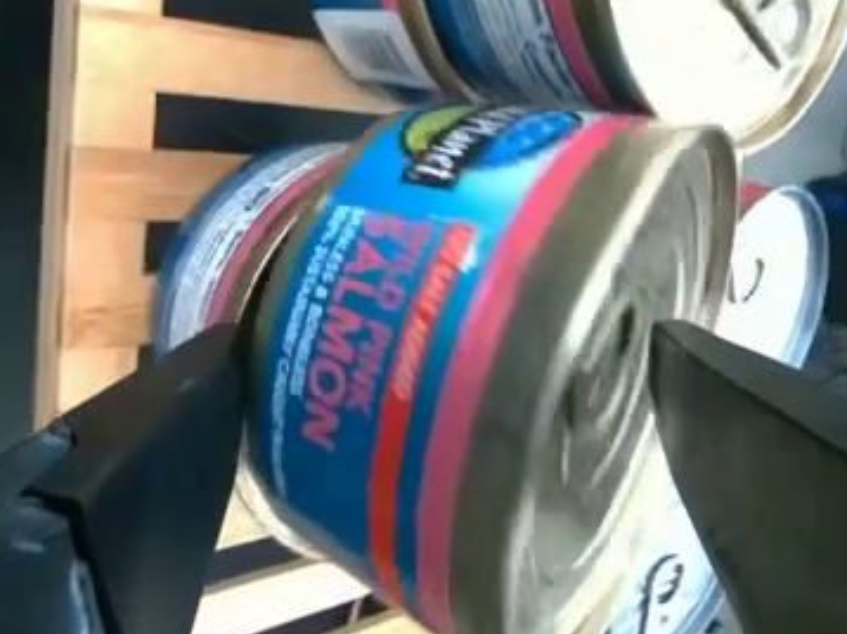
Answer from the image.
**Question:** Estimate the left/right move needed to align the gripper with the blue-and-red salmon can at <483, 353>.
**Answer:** 0.3 cm to the right

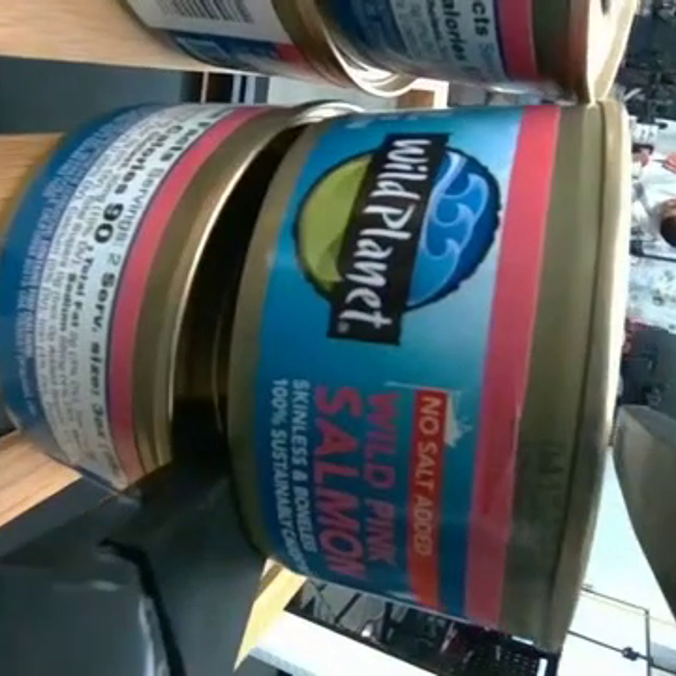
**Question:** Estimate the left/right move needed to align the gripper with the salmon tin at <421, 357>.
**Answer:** 0.5 cm to the left

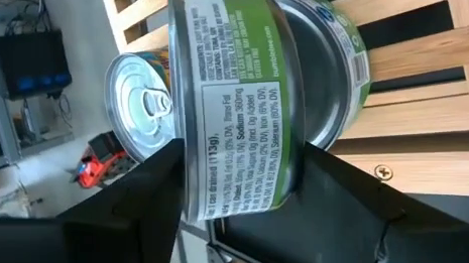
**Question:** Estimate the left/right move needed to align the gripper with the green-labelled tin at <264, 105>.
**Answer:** 0.5 cm to the right

